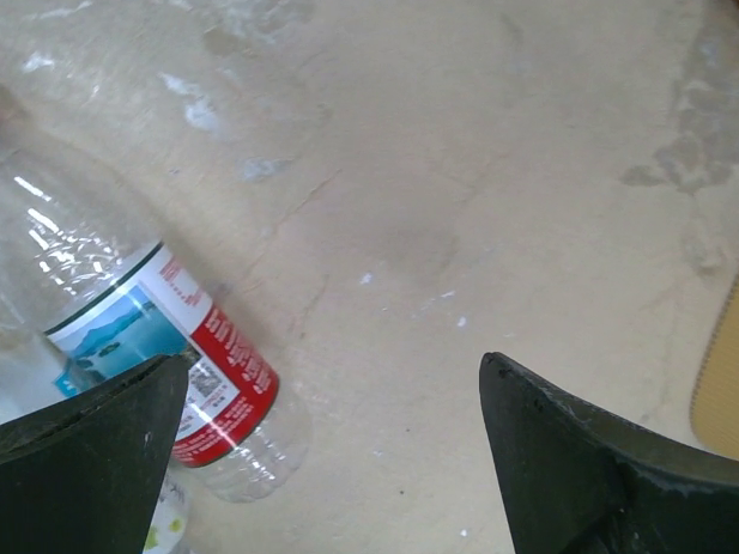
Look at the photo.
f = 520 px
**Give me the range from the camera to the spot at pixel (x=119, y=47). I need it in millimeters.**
Close to 235 millimeters.

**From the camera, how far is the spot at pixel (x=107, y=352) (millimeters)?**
Around 208 millimeters.

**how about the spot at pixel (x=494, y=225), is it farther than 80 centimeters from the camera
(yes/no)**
no

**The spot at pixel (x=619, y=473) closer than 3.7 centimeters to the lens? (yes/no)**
no

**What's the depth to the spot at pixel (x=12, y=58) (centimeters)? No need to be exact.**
22 centimeters or so.

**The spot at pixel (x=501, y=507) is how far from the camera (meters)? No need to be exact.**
0.38 meters or so.

